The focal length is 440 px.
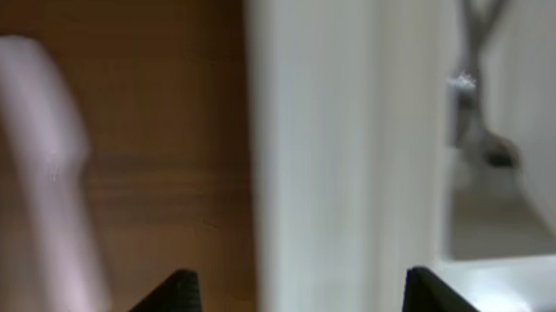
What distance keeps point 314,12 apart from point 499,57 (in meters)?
0.131

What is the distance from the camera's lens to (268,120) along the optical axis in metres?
0.279

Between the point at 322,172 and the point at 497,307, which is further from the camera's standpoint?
the point at 497,307

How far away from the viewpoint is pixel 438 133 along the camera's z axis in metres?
0.252

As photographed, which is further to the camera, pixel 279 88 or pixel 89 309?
pixel 89 309

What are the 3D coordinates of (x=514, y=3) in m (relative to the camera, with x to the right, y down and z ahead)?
(0.153, -0.099, 0.269)

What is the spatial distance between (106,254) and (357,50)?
20.8cm

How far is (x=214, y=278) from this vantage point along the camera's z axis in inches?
11.78

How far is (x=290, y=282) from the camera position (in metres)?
0.301

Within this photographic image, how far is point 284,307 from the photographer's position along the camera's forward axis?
305 millimetres

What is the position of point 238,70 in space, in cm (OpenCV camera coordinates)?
(-2.4, -5.3, 27.3)

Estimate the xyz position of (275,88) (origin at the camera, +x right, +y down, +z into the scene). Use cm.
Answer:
(-0.1, -4.3, 27.5)

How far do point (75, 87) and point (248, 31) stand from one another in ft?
0.362

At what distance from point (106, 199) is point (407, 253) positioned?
0.199 meters

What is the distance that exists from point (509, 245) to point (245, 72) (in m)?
0.192

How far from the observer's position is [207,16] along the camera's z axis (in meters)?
0.266

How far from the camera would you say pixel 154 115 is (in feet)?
0.908

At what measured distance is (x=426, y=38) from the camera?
0.249 m

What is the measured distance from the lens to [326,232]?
29.5 centimetres

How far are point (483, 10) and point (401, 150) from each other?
104 mm
